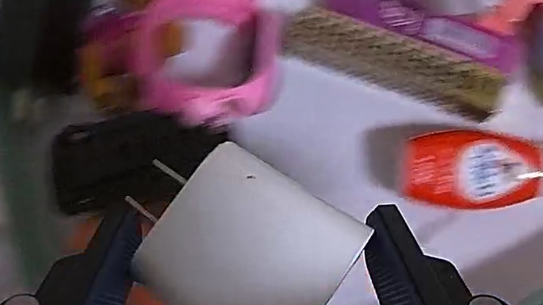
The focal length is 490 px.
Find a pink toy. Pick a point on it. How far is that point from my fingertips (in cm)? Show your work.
Where the fingertips would meet: pixel (251, 217), depth ≈ 12.9 cm
Pink toy: pixel (196, 0), depth ≈ 17.6 cm
Forward = object depth − fingertip depth = 17.6 − 12.9 = 4.7 cm
Right of the fingertips ≈ -1.9 cm
Down from the fingertips ≈ -6.7 cm
Straight-line distance = √(forward² + right² + down²) = √(4.7² + (-1.9)² + (-6.7)²) = 8.4 cm
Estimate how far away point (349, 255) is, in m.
0.093
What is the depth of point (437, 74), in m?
0.158
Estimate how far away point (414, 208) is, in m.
0.166
